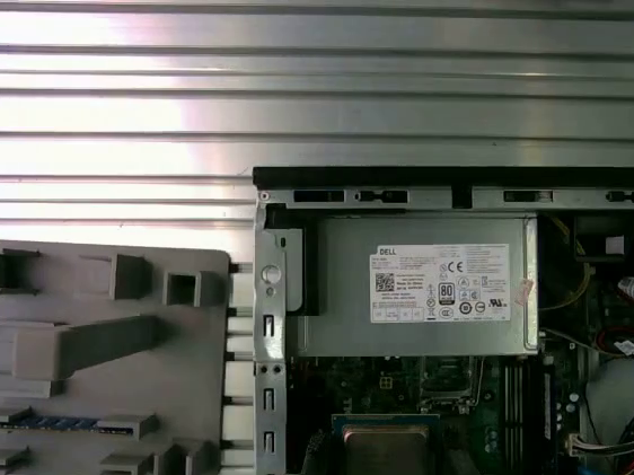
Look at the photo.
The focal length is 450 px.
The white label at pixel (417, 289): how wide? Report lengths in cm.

About 4.3 cm.

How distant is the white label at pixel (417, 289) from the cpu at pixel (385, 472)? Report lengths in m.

About 0.118 m.

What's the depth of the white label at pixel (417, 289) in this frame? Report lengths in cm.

About 24.8 cm.

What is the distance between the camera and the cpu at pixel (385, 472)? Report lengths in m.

About 0.148 m.

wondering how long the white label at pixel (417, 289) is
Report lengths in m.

About 0.077 m.

